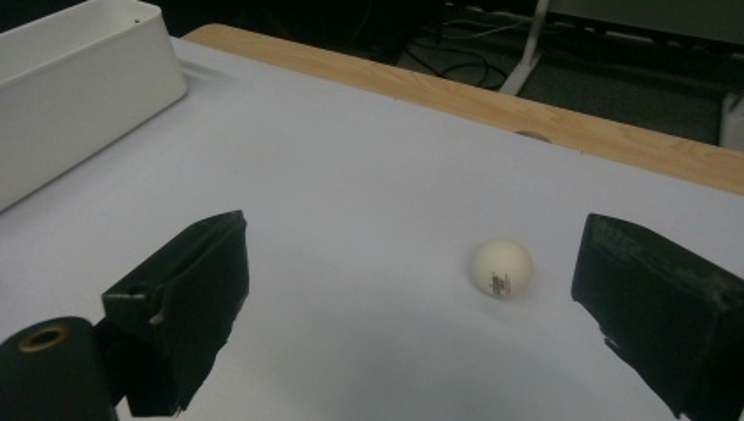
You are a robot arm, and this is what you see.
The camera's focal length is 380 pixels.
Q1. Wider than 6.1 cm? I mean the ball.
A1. Nope

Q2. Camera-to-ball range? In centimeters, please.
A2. 24.7 cm

